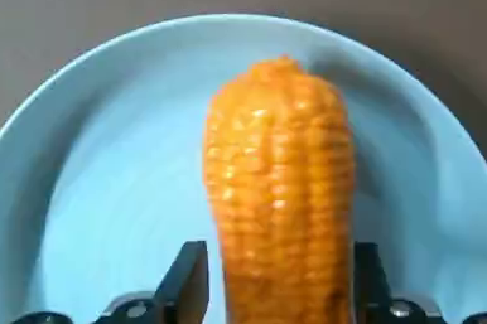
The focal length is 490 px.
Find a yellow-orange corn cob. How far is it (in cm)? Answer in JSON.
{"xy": [278, 139], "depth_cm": 12.5}
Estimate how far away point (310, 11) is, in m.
0.166
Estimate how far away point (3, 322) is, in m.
0.167
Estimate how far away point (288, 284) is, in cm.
12.8
